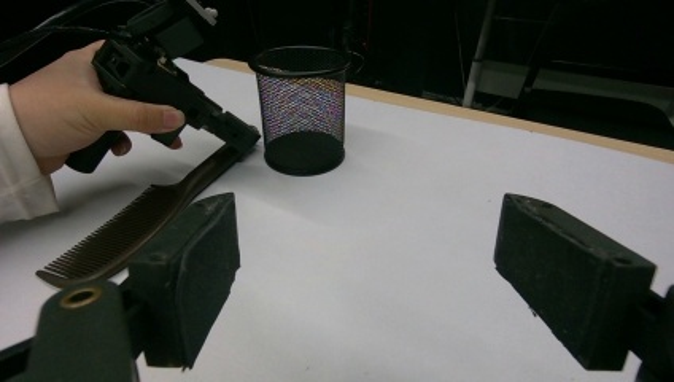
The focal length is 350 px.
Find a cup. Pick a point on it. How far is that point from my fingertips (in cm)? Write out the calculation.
Where the fingertips would meet: at (363, 216), depth: about 11.2 cm
Cup: at (304, 109), depth: about 29.0 cm
Forward = object depth - fingertip depth = 29.0 - 11.2 = 17.8 cm
Right of the fingertips: about -3.5 cm
Down from the fingertips: about -7.7 cm
Straight-line distance = sqrt(forward^2 + right^2 + down^2) = sqrt(17.8^2 + (-3.5)^2 + (-7.7)^2) = 19.7 cm
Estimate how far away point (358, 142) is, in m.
0.38
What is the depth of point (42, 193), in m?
0.24
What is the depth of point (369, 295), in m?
0.22
